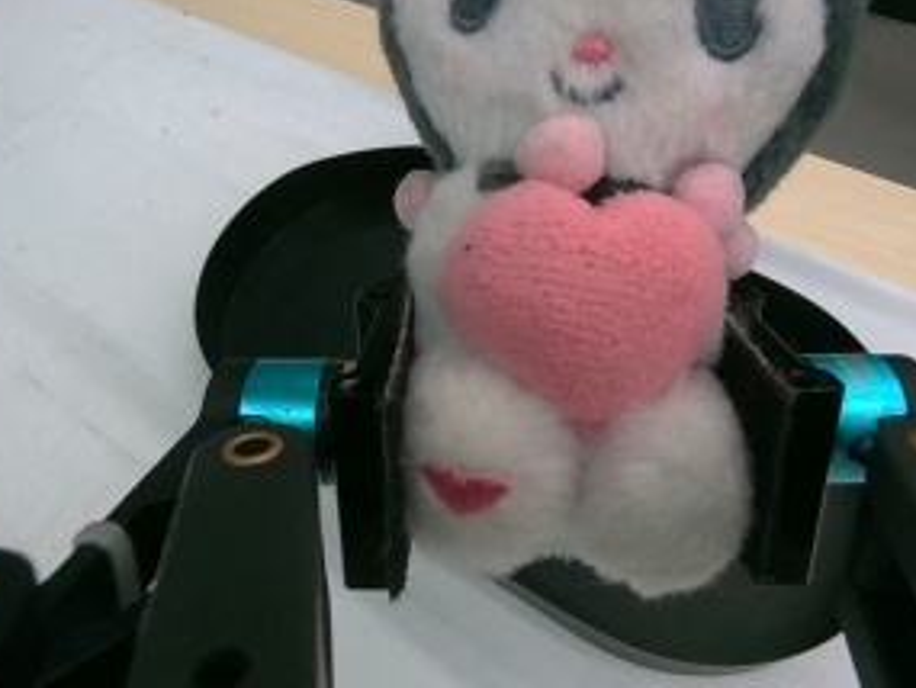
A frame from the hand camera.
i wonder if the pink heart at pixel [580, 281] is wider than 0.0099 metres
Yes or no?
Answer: yes
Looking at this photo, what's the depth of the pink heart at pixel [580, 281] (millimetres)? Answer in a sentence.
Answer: From the viewpoint of this photo, the pink heart at pixel [580, 281] is 57 millimetres away.
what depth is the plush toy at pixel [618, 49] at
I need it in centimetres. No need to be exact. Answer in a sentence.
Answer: The z-distance from the camera to the plush toy at pixel [618, 49] is 6 centimetres.
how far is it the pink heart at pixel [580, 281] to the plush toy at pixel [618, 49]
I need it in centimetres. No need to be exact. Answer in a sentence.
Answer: Measured in 3D, the distance from the pink heart at pixel [580, 281] to the plush toy at pixel [618, 49] is 2 centimetres.
